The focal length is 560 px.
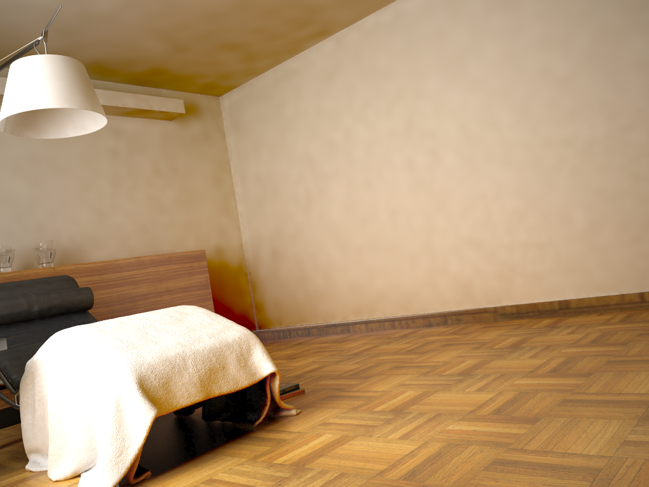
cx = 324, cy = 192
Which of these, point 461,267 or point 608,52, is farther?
point 461,267

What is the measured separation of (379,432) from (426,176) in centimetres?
257

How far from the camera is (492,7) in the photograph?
3805 mm

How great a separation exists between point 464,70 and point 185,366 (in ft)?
9.47

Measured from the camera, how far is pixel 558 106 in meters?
3.53

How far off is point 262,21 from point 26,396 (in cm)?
300

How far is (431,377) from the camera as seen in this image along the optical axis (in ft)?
8.17

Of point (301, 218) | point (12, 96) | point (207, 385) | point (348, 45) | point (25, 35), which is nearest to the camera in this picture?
point (207, 385)

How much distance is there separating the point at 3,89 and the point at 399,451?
12.2 feet

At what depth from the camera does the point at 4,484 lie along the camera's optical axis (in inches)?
80.1

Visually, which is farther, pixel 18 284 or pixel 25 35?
pixel 25 35

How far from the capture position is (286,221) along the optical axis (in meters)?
5.15

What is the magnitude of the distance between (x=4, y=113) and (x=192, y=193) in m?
2.91

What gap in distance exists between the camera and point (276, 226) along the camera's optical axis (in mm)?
5238

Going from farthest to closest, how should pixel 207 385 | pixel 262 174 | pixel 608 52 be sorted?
pixel 262 174 > pixel 608 52 > pixel 207 385

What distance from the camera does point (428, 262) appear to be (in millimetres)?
4170

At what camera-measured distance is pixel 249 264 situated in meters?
5.50

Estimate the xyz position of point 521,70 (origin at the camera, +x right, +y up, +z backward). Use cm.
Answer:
(129, 80, -368)

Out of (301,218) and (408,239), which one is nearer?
(408,239)

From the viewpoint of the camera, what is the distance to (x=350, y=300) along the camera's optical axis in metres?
4.67

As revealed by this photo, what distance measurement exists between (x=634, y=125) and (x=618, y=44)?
1.61 feet

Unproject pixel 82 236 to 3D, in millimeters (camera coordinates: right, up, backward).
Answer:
(-1894, -338, -4385)

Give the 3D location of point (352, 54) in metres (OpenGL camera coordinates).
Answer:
(0.23, 1.14, -4.61)
